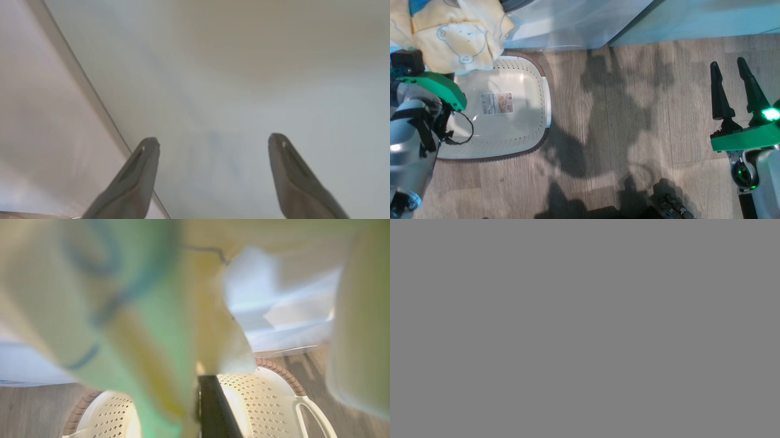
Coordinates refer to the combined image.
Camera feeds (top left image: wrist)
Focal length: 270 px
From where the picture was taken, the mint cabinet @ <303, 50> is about 15.7 cm away.
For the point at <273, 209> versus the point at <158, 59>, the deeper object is the point at <273, 209>.
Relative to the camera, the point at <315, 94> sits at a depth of 18.0 cm.
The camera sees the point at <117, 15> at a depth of 15.5 cm.
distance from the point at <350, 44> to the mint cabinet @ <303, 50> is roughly 2.7 cm
